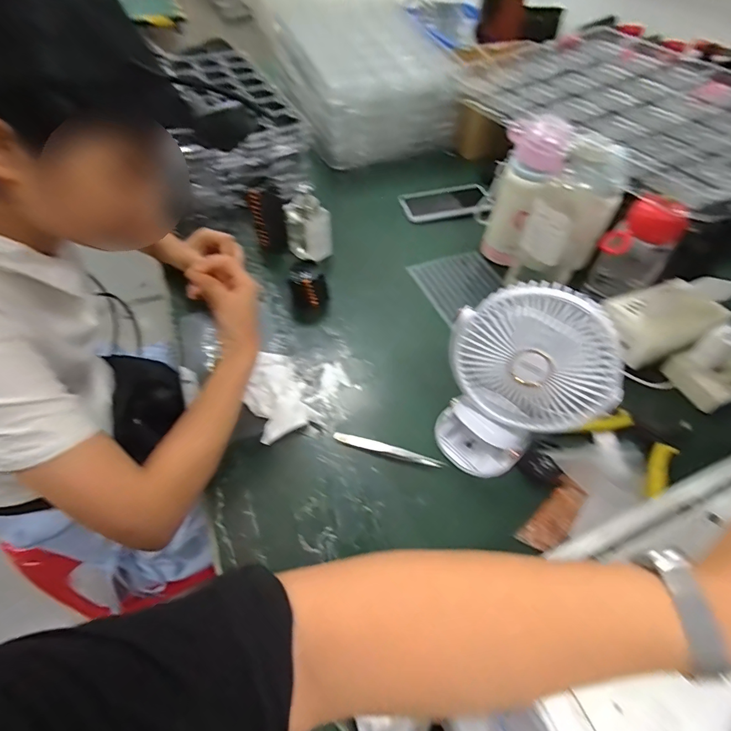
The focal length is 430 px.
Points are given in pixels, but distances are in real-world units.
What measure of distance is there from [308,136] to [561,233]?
0.49 meters

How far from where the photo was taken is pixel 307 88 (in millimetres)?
981

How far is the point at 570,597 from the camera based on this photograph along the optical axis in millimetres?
216

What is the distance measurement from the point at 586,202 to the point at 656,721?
1.704ft

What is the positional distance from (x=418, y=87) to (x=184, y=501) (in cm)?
89.1

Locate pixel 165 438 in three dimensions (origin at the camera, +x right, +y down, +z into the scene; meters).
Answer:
(-0.210, 0.077, 0.447)

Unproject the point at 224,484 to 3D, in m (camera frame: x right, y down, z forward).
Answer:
(-0.157, 0.133, 0.474)

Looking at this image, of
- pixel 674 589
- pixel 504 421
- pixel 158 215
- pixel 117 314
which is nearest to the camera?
pixel 674 589

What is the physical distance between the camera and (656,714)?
9.25 inches

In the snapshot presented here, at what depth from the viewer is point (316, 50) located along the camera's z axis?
1.01 m

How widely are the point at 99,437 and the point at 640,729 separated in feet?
1.49

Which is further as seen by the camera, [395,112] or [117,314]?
[395,112]

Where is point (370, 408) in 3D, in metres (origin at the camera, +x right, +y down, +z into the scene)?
(0.006, 0.056, 0.544)

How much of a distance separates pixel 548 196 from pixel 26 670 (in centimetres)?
65.4

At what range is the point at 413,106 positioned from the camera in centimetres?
89.4

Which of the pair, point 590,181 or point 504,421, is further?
point 590,181

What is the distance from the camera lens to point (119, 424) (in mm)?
652

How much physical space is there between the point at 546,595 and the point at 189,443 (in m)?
0.37

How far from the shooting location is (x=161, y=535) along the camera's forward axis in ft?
1.43

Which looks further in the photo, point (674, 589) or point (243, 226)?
point (243, 226)

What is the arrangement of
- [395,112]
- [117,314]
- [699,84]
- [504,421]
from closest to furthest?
1. [504,421]
2. [699,84]
3. [117,314]
4. [395,112]

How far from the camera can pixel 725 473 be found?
0.33m

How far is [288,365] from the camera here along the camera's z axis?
0.58m
